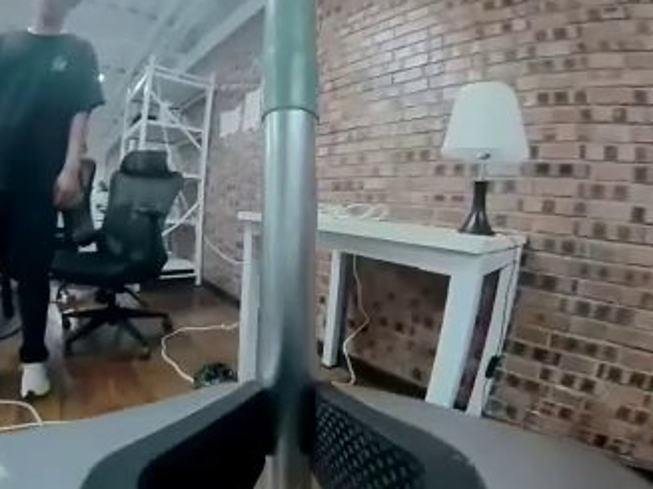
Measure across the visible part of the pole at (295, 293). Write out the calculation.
Physical span ≈ 1.7 cm
Endpoints: (263, 293), (313, 293)
Span in pixels = 313 − 263 = 50 px
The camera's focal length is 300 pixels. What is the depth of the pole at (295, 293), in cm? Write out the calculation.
Depth = focal length × physical span ÷ span in pixels = 300 × 1.7 ÷ 50 = 10.2 cm
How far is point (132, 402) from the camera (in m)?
1.003
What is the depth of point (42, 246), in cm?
95.6
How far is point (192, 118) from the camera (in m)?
2.945
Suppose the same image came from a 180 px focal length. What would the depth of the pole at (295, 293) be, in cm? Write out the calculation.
Depth = focal length × physical span ÷ span in pixels = 180 × 1.7 ÷ 50 = 6.1 cm
